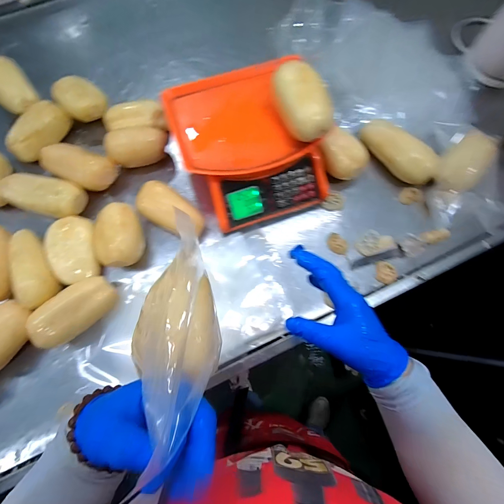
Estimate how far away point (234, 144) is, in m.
0.489
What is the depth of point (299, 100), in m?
0.454
